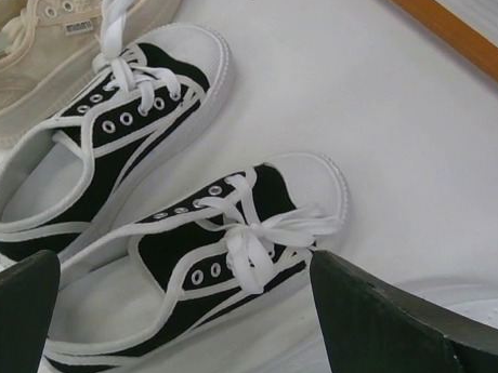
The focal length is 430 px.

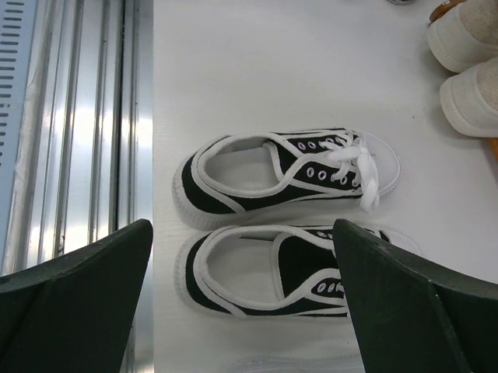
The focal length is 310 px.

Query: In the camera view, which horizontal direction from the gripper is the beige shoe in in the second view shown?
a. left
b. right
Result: b
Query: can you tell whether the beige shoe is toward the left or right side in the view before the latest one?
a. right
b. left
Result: b
